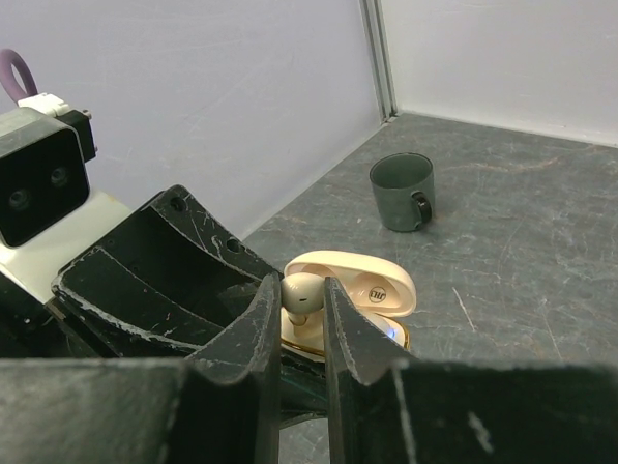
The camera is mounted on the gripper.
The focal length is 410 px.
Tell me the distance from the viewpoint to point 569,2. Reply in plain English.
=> Maybe 58.1 cm.
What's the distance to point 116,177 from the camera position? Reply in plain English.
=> I'd say 60.3 cm.
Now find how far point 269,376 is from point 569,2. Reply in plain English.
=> ~73.4 cm
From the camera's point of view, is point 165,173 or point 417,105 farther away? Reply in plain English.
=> Point 417,105 is deeper.
